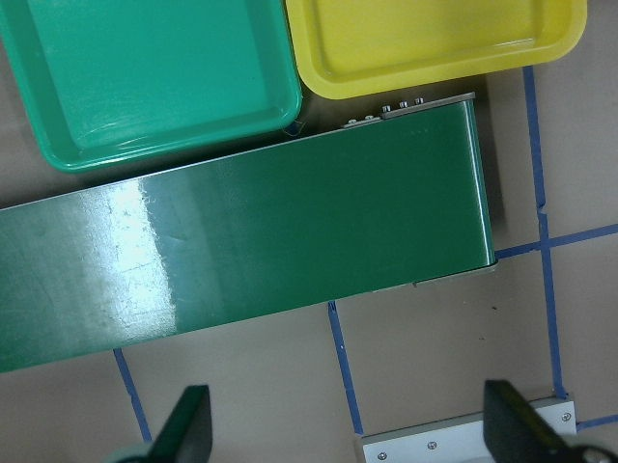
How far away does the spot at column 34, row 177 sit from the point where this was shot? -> 45.1cm
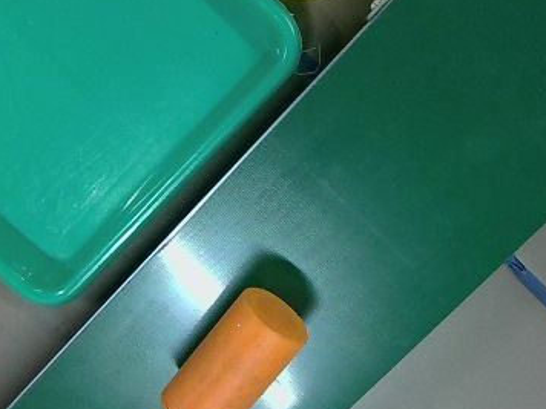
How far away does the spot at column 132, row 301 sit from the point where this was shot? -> 42.8cm
